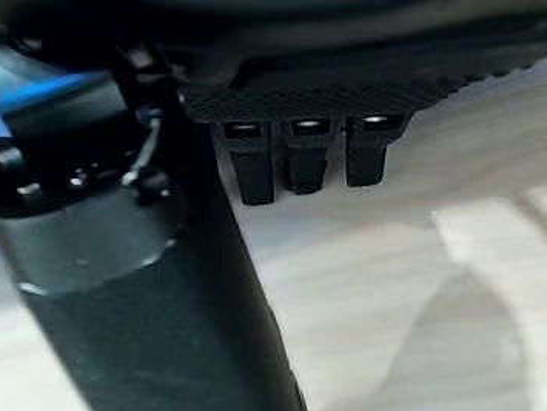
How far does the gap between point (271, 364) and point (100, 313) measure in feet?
0.109

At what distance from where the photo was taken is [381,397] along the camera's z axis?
139 mm

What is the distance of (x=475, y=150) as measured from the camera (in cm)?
17.6

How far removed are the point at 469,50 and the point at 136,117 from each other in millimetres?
46

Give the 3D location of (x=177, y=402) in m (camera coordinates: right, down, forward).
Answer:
(-0.016, 0.033, 0.074)

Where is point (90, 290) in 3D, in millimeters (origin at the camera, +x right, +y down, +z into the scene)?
(-25, 12, 63)

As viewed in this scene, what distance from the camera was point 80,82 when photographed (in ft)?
0.208

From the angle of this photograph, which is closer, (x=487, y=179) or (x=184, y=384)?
(x=184, y=384)

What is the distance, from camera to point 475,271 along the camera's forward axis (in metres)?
0.152

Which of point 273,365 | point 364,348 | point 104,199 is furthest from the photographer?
point 364,348

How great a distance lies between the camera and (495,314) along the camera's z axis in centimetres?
14.3

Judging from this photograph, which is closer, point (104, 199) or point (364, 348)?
point (104, 199)

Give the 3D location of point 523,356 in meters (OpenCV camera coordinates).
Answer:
(0.073, 0.044, 0.135)

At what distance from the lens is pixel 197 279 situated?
2.70 inches

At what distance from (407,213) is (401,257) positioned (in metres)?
0.018

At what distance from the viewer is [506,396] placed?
131mm

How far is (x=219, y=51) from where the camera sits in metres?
0.062

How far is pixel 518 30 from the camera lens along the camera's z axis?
63 mm

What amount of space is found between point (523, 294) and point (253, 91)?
11.7 cm

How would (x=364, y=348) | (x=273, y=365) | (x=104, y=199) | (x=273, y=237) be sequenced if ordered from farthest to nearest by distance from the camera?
(x=273, y=237)
(x=364, y=348)
(x=273, y=365)
(x=104, y=199)

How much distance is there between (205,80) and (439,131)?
13.8 centimetres

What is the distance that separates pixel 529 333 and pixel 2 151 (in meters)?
0.143

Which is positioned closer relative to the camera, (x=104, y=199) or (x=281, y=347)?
(x=104, y=199)
